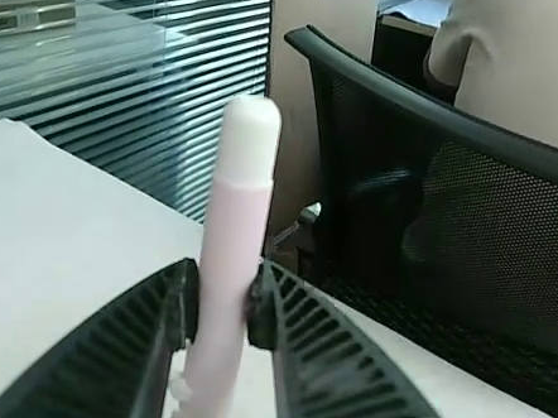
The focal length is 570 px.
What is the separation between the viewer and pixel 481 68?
2.382 feet

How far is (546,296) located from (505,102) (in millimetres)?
247

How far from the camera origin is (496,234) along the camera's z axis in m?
0.580

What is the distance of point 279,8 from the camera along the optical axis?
3.634 ft

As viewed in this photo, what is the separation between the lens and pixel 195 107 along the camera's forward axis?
1.092m

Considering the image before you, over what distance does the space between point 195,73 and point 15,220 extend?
572mm

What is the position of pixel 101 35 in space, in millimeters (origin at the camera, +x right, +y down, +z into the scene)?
(-269, -263, 843)

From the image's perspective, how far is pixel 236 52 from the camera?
1125 millimetres

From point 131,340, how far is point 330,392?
3.9 centimetres

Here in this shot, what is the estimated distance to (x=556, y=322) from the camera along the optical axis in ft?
1.949

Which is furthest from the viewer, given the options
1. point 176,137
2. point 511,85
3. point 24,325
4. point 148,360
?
point 176,137

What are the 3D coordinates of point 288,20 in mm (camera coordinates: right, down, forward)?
(19, -383, 1148)

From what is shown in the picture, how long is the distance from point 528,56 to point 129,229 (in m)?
0.501

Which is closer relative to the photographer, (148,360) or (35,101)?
(148,360)

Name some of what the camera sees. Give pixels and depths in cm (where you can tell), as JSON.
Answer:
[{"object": "pink-white pen", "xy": [236, 200], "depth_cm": 12.7}, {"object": "black mesh chair", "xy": [486, 225]}]

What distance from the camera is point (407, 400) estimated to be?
93 mm

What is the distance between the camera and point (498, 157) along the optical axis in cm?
49.2

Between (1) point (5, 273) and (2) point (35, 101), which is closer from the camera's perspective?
(1) point (5, 273)
